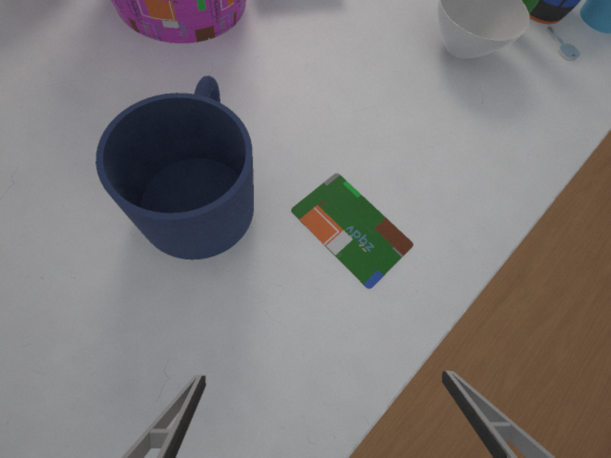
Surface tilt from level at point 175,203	0°
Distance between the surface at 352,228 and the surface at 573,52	33.3 centimeters
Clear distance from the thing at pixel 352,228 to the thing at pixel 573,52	29.4 centimeters
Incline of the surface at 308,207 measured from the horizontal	0°
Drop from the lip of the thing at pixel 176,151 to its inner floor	6.5 centimeters
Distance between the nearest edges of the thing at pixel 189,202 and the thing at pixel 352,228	2.9 centimeters
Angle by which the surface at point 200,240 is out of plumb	1°
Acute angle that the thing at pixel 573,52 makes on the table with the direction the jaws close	70°
